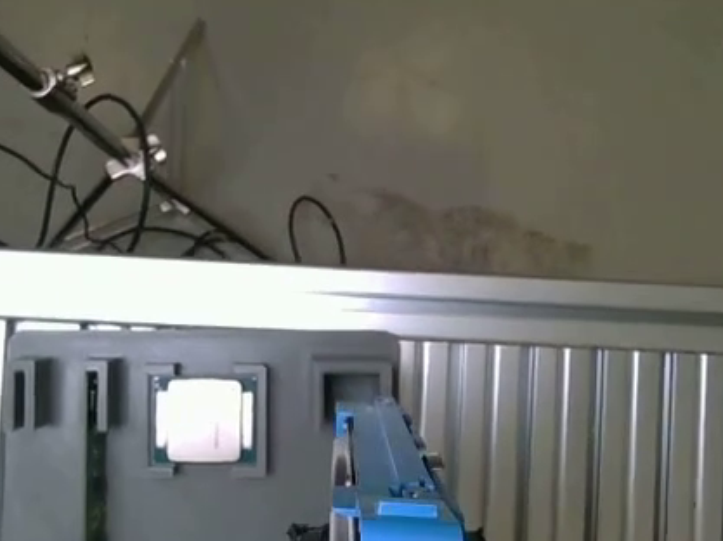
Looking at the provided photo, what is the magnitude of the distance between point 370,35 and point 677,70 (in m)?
0.586

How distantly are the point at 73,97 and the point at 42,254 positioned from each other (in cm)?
26.6

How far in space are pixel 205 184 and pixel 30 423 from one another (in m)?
0.917

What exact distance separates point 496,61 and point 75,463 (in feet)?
3.719

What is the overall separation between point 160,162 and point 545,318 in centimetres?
58.9

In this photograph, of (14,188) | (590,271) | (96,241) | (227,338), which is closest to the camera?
(227,338)

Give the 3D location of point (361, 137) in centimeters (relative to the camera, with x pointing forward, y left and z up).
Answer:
(124.6, 0.1, 24.0)

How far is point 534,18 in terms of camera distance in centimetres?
130.2

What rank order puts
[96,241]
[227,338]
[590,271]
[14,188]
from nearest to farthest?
1. [227,338]
2. [96,241]
3. [14,188]
4. [590,271]

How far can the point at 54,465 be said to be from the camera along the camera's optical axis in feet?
1.127

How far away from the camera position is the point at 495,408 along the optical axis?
37.7cm

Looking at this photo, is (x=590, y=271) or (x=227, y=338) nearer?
(x=227, y=338)

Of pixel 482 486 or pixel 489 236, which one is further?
pixel 489 236

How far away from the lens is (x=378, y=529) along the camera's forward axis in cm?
10.3

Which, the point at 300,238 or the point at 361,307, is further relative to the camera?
the point at 300,238

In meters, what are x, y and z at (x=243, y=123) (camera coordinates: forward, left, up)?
(1.223, 0.212, 0.262)

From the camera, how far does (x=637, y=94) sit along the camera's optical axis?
1.310 meters

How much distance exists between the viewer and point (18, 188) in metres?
1.173

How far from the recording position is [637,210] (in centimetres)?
128.9

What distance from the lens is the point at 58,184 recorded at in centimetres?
116.9

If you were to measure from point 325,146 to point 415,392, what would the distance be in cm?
91.6

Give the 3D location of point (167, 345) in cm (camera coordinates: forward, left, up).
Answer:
(35.4, 10.2, -4.0)

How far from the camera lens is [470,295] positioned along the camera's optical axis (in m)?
0.380
